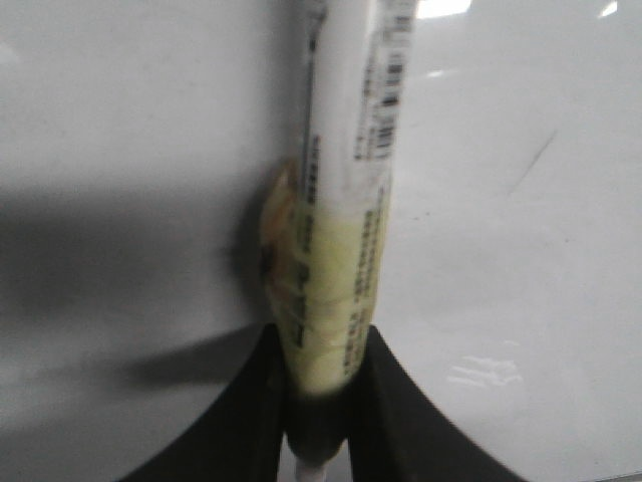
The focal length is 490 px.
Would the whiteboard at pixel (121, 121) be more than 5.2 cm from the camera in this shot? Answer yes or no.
Yes

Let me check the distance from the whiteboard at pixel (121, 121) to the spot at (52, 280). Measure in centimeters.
4.1 cm

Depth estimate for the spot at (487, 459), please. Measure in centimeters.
6.7 cm

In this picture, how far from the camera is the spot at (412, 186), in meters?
0.110 m

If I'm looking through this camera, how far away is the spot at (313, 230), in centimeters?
7.8 cm

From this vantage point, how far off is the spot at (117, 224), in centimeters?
10.5 cm

